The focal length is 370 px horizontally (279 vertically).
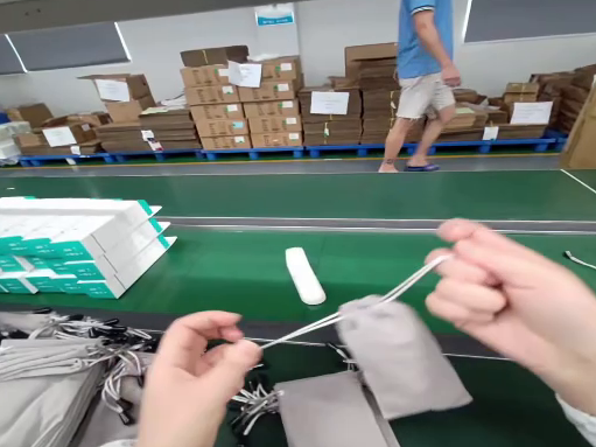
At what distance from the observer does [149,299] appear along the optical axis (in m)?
0.627

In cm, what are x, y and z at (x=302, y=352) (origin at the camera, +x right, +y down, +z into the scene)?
(0.6, 20.0, 41.5)

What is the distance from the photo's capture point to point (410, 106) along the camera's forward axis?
2.449m

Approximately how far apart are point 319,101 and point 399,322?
3343mm

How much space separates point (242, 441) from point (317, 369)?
128 millimetres

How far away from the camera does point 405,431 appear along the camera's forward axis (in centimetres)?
32.4

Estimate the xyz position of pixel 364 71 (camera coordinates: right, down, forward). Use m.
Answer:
(0.566, -1.705, 3.323)

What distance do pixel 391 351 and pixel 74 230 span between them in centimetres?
49.8

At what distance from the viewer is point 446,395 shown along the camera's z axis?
286mm

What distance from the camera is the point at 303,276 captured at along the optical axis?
576 millimetres

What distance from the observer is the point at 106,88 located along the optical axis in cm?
380.0

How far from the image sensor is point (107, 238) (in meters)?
0.548

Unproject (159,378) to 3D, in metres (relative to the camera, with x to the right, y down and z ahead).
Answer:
(-0.094, 0.140, 0.237)

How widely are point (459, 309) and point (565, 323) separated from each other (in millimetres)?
53

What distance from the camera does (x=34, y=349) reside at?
31.5cm

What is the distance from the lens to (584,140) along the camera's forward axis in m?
1.280
